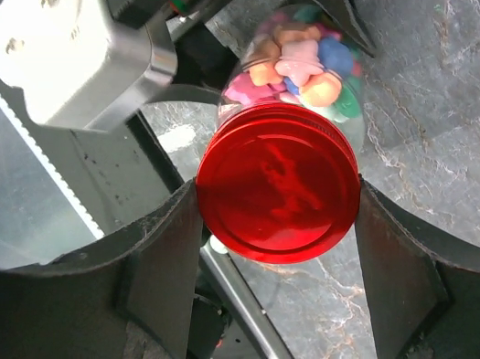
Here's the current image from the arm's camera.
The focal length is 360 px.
Q1. Set the gripper width for the red lid: how wide is it?
(1) 6.1 cm
(2) 3.5 cm
(3) 2.0 cm
A1. 1

